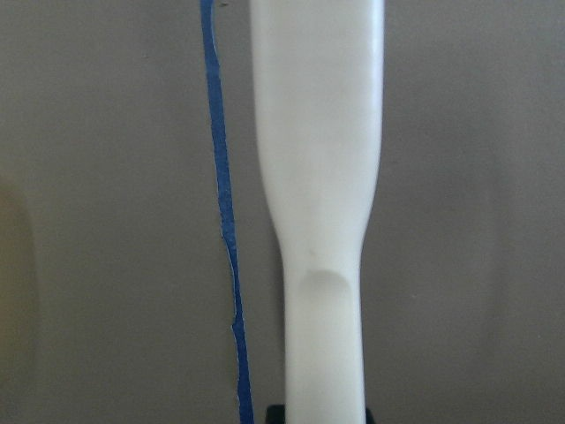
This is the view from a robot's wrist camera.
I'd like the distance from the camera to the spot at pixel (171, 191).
Roughly 0.290 m from the viewpoint.
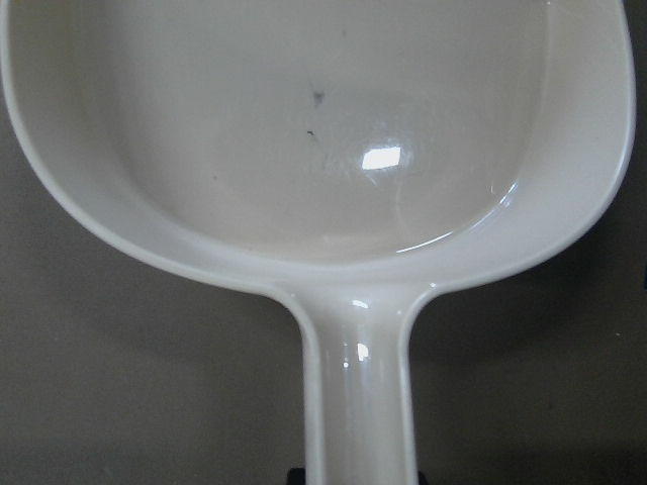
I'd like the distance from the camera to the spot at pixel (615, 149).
Roughly 0.192 m from the viewpoint.
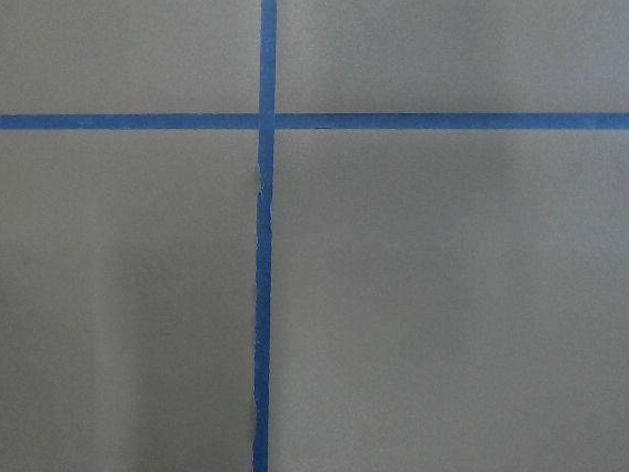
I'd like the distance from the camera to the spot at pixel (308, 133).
Roughly 0.328 m from the viewpoint.
